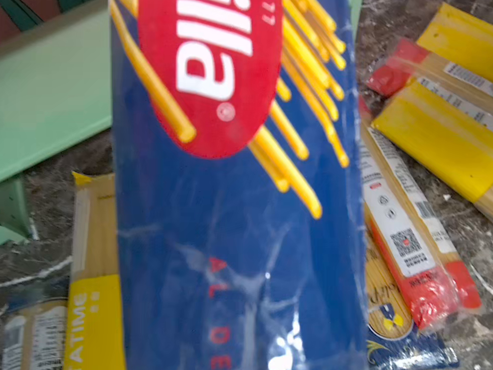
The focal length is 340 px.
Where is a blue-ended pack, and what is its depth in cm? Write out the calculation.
Location: (237, 99)
Edges: (118, 222), (361, 211)
Span in the image = sqrt((361 - 118)^2 + (222 - 211)^2) = 243 px
Physical span: about 5.3 cm
Depth = focal length * physical span / span in the image = 340 * 5.3 / 243 = 7.4 cm
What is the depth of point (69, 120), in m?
0.365
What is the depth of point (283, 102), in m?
0.075
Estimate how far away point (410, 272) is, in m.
0.330
